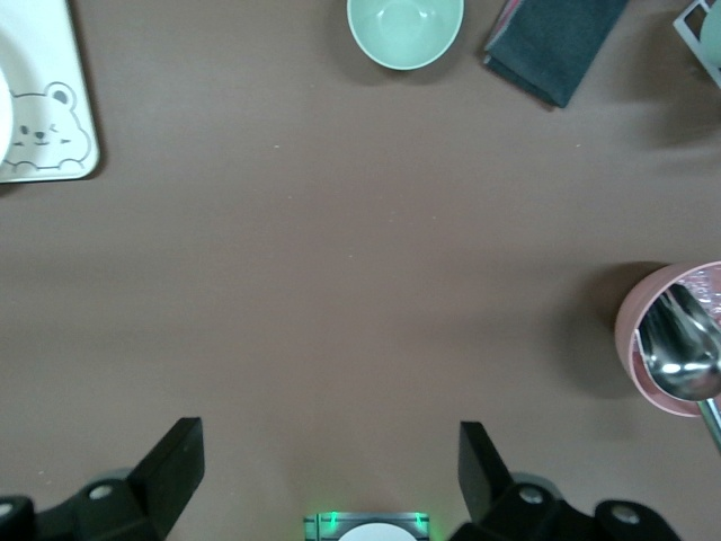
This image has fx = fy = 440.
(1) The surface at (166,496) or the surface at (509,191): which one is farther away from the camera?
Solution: surface at (509,191)
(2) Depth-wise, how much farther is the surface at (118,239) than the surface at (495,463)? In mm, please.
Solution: 444
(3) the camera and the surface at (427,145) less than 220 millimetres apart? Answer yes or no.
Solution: no
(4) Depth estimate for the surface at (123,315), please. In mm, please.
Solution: 588
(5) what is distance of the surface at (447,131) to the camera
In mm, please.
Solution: 530
